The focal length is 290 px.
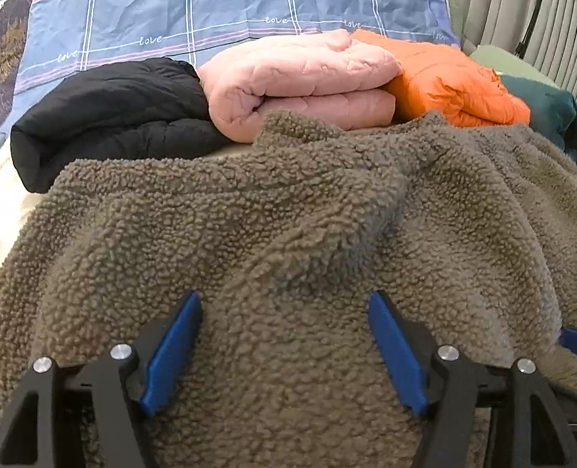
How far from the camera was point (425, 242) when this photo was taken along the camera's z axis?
144mm

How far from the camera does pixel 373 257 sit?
13.9 cm

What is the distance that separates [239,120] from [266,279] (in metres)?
0.188

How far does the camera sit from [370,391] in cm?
9.3

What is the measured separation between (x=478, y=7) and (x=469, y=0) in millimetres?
68

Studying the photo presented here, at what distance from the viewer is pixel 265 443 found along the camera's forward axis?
8.0cm

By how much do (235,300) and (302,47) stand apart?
0.285 metres

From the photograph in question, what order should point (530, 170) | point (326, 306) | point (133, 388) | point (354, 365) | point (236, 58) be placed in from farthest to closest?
1. point (236, 58)
2. point (530, 170)
3. point (326, 306)
4. point (354, 365)
5. point (133, 388)

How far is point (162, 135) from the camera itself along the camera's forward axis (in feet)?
0.760

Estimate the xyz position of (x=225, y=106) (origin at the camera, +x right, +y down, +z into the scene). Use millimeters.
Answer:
(-59, -119, 250)

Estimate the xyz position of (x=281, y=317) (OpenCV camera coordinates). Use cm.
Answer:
(-0.3, 3.3, 11.3)

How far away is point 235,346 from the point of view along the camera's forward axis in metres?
0.105

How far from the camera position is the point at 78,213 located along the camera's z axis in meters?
0.133

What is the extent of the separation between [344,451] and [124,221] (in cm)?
13.6

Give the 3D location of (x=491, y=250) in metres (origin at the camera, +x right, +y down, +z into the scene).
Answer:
(0.116, 0.011, 0.137)

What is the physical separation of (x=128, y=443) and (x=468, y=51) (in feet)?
5.080

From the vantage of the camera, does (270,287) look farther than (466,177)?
No

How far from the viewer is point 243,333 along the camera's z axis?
0.108 metres

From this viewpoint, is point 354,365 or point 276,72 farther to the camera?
point 276,72

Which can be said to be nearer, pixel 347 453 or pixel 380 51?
pixel 347 453

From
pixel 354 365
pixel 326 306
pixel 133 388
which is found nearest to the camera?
pixel 133 388

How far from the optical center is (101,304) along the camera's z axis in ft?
0.336
